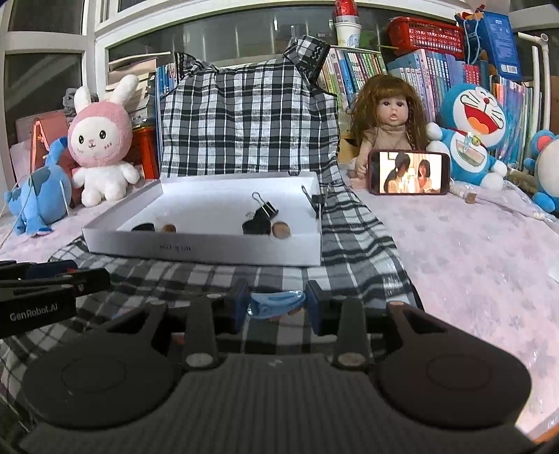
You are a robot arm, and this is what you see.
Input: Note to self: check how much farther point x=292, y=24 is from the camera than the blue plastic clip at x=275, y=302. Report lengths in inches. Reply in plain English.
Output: Point x=292, y=24 is farther from the camera than the blue plastic clip at x=275, y=302 by 21.9 in.
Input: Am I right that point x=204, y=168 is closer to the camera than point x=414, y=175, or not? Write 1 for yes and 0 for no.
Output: 0
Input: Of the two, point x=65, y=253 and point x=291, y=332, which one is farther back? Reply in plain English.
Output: Of point x=65, y=253 and point x=291, y=332, the camera is farther from point x=65, y=253.
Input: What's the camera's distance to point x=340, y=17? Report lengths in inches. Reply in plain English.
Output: Point x=340, y=17 sits 21.9 in from the camera.
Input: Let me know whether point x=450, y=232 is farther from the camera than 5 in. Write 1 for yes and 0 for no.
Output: 1
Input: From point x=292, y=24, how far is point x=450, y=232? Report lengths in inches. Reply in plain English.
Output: The real-world distance between point x=292, y=24 and point x=450, y=232 is approximately 32.2 in.
